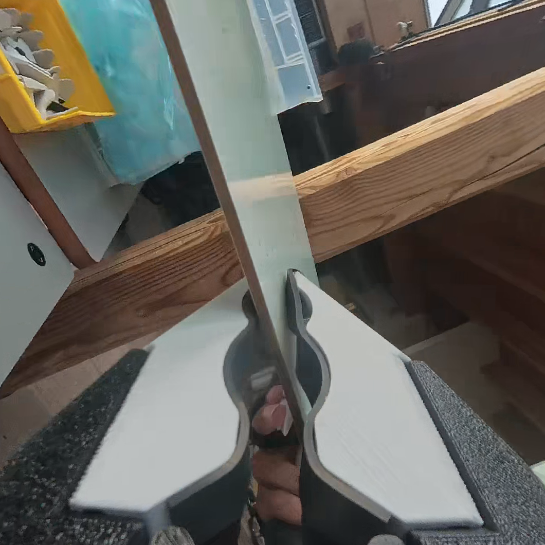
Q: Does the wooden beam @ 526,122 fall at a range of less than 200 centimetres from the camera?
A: yep
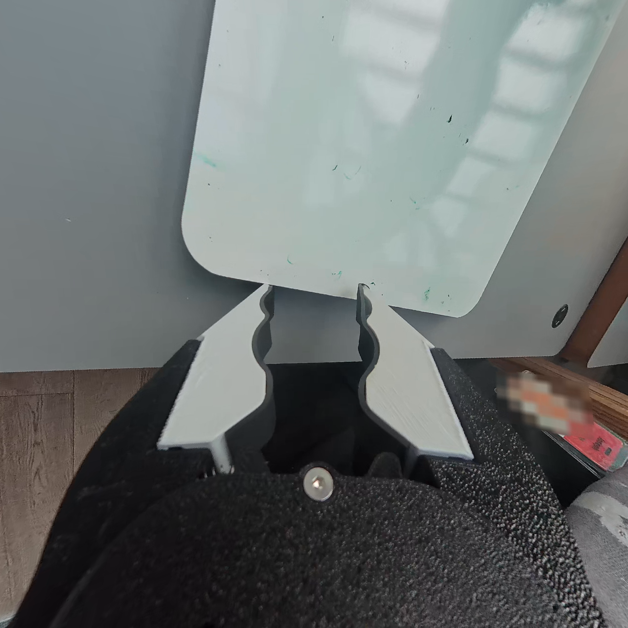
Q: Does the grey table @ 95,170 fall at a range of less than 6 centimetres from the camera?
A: nope
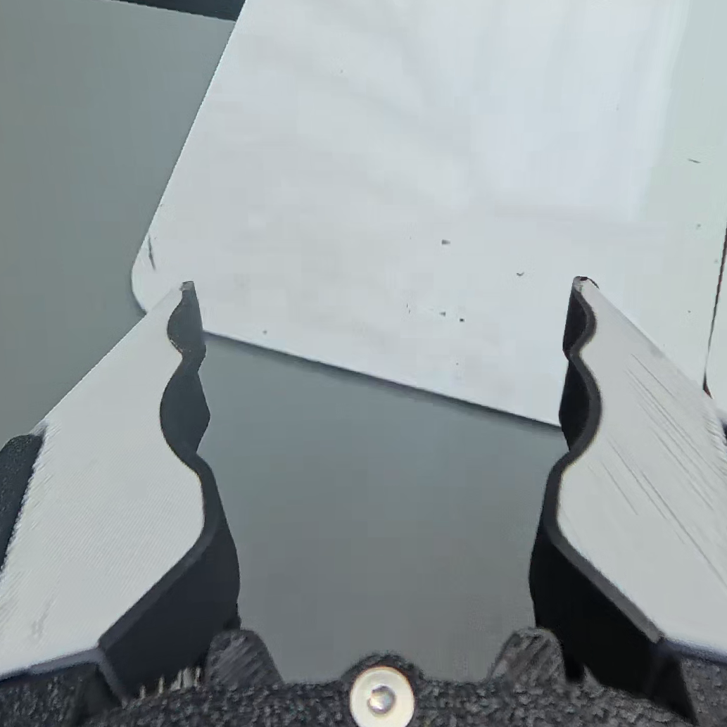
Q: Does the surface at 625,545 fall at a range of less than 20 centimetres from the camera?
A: yep
